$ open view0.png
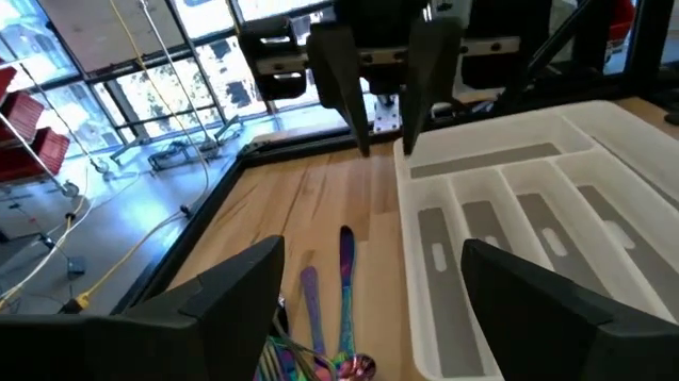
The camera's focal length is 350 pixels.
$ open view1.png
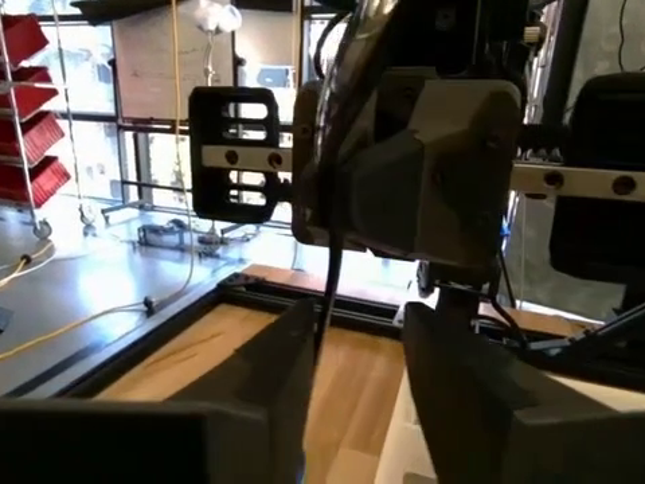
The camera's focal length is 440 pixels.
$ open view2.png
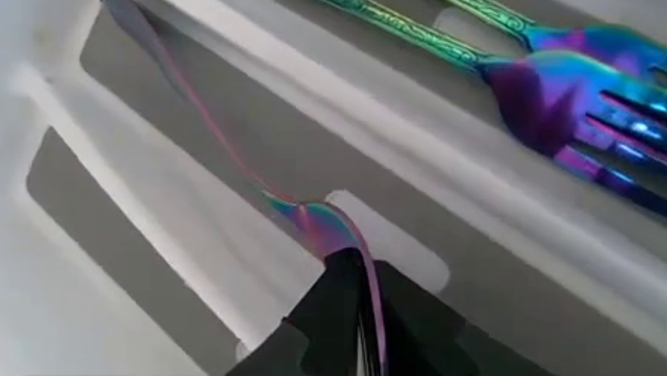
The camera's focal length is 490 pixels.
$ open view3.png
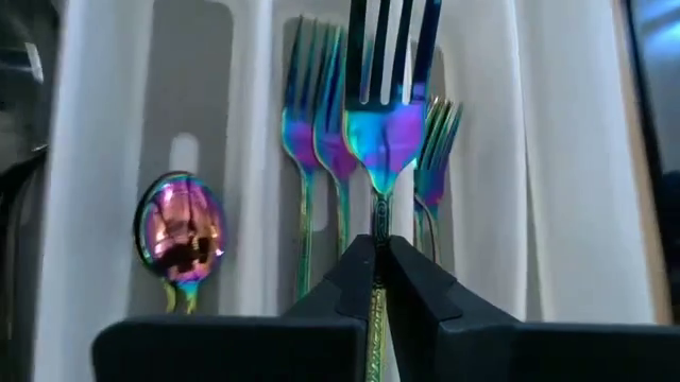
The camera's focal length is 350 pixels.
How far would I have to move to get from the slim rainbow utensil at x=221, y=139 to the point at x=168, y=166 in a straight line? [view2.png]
0.8 in
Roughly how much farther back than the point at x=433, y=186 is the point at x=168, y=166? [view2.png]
1.2 in
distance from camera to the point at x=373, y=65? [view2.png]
5.7 in
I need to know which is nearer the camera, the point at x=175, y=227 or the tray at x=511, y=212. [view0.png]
the tray at x=511, y=212
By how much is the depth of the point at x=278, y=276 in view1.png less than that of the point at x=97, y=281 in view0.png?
42.0 in
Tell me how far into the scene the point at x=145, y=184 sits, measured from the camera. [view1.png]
143.8 in
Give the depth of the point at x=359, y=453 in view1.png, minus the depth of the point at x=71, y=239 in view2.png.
8.8 in
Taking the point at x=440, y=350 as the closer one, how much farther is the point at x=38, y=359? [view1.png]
66.8 in
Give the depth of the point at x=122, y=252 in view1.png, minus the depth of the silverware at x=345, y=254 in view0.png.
104.0 in
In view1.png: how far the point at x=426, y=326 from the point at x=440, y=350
0.3 in
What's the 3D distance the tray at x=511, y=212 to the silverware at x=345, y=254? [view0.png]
7.9 in
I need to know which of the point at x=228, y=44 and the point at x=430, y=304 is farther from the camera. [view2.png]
the point at x=228, y=44
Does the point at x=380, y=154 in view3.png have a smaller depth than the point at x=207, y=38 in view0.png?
yes
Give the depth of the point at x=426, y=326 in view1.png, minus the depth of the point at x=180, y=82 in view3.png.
-2.7 in
